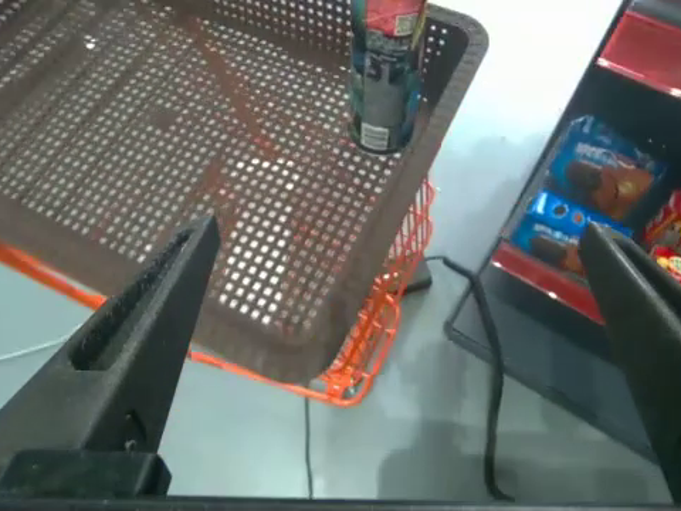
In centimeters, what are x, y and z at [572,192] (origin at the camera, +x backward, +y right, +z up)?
(-72.0, 36.4, 9.9)

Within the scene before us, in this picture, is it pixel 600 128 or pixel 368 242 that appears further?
pixel 600 128

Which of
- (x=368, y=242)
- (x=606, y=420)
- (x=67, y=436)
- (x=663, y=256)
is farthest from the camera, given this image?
(x=606, y=420)

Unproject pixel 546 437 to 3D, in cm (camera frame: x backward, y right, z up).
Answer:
(-99.6, 45.0, -39.7)

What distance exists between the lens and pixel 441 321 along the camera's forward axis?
43.27 inches

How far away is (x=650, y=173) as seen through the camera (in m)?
0.625

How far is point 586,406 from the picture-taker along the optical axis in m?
0.964

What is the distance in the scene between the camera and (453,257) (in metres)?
1.159

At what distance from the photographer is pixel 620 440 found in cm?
95.5

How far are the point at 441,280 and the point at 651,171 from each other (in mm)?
569

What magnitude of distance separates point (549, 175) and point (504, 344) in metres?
0.443

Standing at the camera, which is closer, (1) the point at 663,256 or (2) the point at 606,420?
(1) the point at 663,256

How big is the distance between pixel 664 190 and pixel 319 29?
1.736ft

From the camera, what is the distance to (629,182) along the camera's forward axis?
2.127 feet

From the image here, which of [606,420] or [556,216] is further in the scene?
[606,420]

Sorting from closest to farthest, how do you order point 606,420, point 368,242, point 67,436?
1. point 67,436
2. point 368,242
3. point 606,420

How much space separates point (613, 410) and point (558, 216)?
1.886ft

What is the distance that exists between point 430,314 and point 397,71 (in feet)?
2.708

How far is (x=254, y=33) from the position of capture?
500mm

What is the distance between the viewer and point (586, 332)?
1024 millimetres

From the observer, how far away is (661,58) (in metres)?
0.350

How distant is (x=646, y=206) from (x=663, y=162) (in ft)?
0.216

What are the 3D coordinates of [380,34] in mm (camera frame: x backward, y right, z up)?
(-321, 28, 151)
